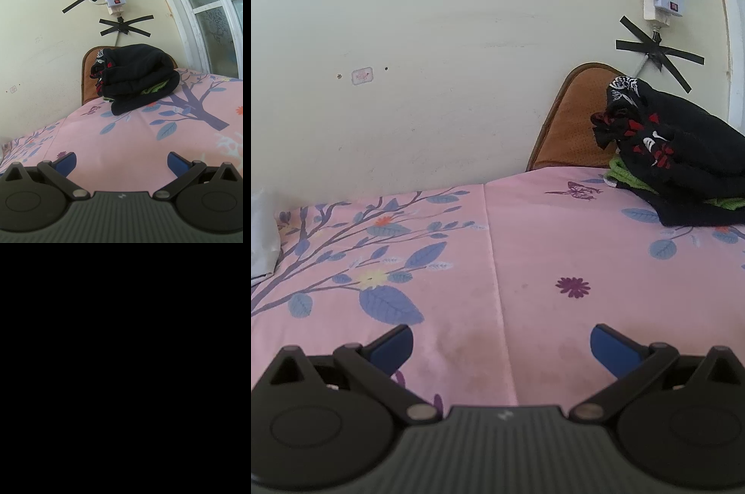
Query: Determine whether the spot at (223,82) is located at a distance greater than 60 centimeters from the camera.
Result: no
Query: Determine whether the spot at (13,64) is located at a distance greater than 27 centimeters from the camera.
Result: yes
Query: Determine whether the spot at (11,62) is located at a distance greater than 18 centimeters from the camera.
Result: yes
